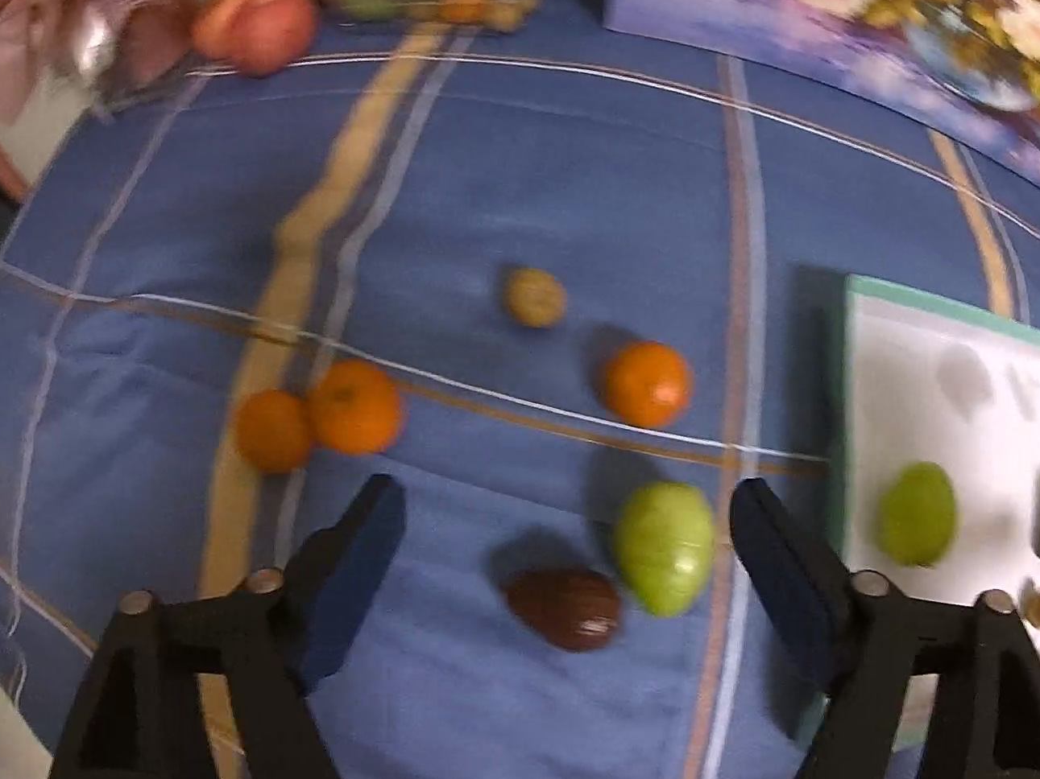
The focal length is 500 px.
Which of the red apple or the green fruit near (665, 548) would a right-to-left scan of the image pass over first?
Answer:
The green fruit.
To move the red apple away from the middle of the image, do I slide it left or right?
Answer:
Left.
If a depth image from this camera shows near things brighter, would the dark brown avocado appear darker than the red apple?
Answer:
No.
